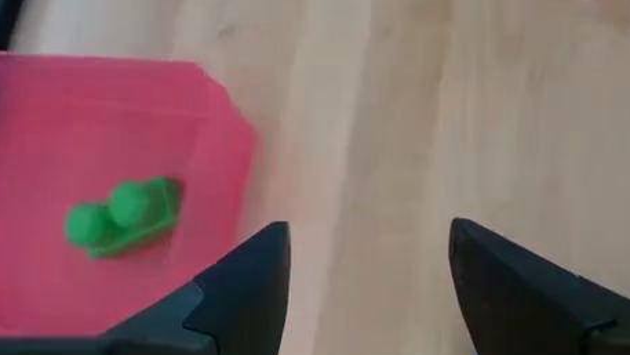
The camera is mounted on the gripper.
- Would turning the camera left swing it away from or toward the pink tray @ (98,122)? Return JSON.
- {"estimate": "toward"}
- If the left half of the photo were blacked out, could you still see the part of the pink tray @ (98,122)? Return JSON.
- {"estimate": "no"}
